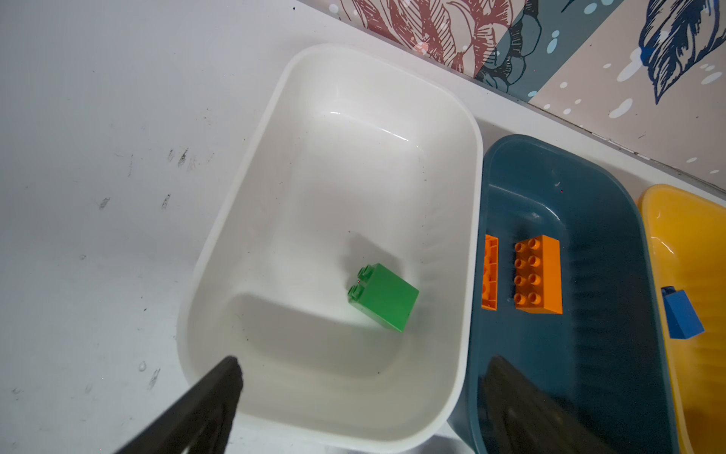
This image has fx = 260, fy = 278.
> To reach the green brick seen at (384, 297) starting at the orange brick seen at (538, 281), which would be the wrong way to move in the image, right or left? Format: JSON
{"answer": "right"}
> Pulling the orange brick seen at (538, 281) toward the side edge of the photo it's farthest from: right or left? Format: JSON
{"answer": "left"}
